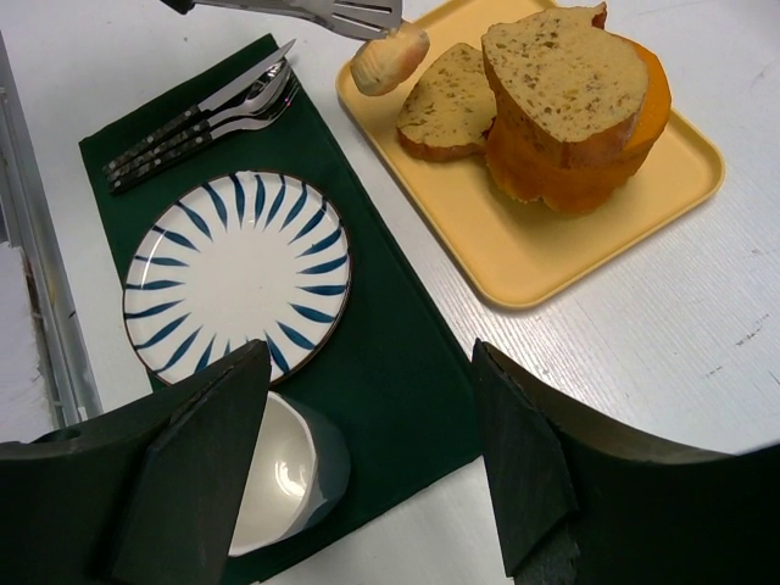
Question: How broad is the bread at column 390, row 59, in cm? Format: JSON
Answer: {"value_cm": 3.7}

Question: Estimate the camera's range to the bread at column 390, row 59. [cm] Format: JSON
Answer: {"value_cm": 37.1}

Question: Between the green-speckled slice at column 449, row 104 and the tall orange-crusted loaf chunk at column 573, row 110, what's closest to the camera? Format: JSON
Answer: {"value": "tall orange-crusted loaf chunk"}

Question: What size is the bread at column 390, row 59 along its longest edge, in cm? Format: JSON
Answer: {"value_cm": 6.7}

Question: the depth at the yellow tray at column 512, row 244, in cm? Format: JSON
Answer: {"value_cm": 38.9}

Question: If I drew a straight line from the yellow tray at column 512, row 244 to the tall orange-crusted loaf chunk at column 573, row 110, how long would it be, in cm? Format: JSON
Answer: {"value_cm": 12.1}

